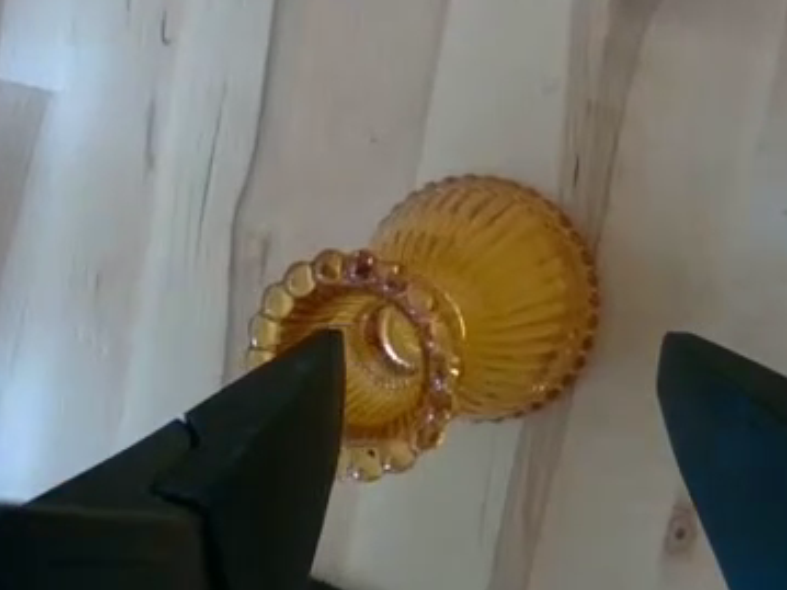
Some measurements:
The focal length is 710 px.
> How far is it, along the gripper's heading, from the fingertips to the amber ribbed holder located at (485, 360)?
About 48 mm, forward only.
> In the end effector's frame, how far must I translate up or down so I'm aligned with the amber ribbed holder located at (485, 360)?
Move the gripper 28 mm down.
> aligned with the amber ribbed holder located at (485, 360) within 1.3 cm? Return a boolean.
false
